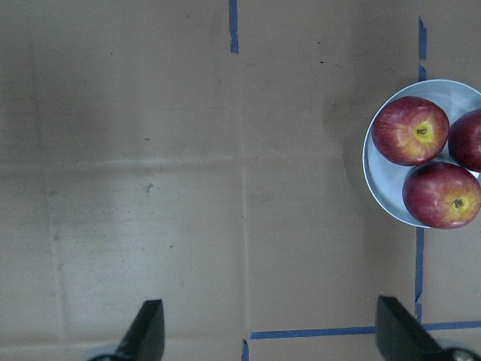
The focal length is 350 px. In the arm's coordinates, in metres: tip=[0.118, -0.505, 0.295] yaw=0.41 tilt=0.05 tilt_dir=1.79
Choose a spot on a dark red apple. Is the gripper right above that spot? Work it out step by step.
Dark red apple: at (464, 131)
Spot straight below the gripper: (250, 215)
Error right in the picture ≈ 0.245 m
Error up in the picture ≈ 0.100 m
Picture right, in the arm's axes = (cos(yaw), sin(yaw)) = (cos(0.41), sin(0.41)) = (0.917, 0.399)
Picture up, in the arm's axes = (-sin(yaw), cos(yaw)) = (-0.399, 0.917)
Move = error right * picture right + error up * picture up = 0.245 * (0.917, 0.399) + 0.100 * (-0.399, 0.917) = (0.185, 0.189) m
Target = tip + move = (0.118, -0.505) + (0.185, 0.189) = (0.303, -0.316) m
Distance to move = sqrt(0.185^2 + 0.189^2) = 0.264 m
Lined up (within 0.02 m)? 0.264 >= 0.02, so no
